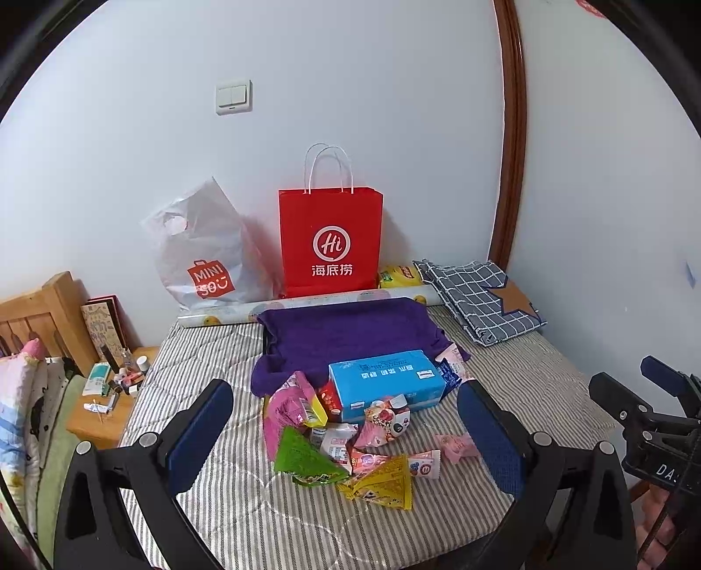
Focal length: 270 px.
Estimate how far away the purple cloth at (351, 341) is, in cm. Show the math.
Real size ≈ 34.1 cm
Endpoints: (262, 354), (442, 329)
Apparent size = √((442 - 262)² + (354 - 329)²) = 182 px
Depth = focal length × real size / apparent size = 270 × 34.1 / 182 = 50.6 cm
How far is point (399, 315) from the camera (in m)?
0.601
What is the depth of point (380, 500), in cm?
23.3
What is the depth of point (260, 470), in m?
0.281
